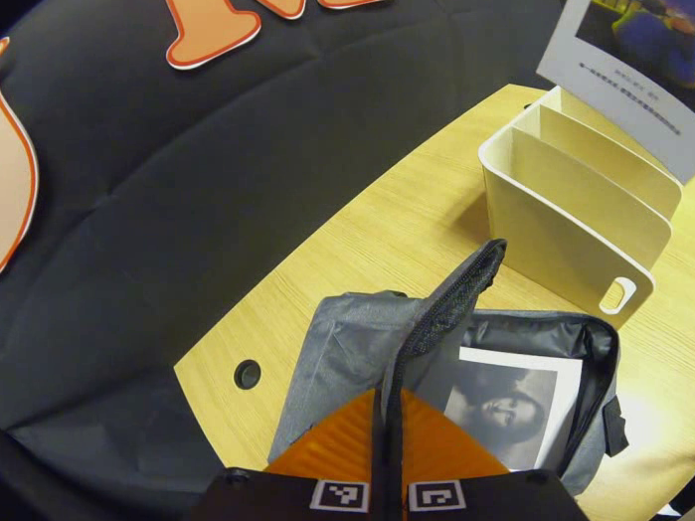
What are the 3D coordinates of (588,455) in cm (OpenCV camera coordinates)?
(24.8, 23.7, 19.9)

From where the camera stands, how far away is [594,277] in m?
0.27

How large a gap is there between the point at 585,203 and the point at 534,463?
0.36 m

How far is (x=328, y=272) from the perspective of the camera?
1.736ft

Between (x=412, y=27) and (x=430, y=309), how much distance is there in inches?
23.01

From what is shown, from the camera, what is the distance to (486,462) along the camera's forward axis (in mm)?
73

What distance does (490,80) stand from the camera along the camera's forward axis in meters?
0.66

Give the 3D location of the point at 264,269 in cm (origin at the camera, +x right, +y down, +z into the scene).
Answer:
(-15.1, 1.9, 56.7)

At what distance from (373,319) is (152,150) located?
1.221 feet

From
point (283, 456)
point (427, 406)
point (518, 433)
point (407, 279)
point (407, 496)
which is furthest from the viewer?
point (407, 279)

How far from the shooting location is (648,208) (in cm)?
22.3

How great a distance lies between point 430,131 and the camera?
639mm

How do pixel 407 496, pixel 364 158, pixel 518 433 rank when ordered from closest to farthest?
pixel 407 496
pixel 518 433
pixel 364 158

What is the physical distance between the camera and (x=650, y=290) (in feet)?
0.67

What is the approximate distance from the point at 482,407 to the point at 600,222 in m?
0.30

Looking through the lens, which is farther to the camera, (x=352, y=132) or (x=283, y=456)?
(x=352, y=132)

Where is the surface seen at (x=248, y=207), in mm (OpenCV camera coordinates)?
(-152, -91, 459)

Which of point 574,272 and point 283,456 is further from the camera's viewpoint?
point 574,272

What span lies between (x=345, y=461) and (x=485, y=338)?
314mm

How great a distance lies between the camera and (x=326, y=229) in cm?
59.0

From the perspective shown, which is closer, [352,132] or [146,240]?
[146,240]

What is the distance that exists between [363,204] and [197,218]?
1.016 ft

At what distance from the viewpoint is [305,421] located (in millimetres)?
353
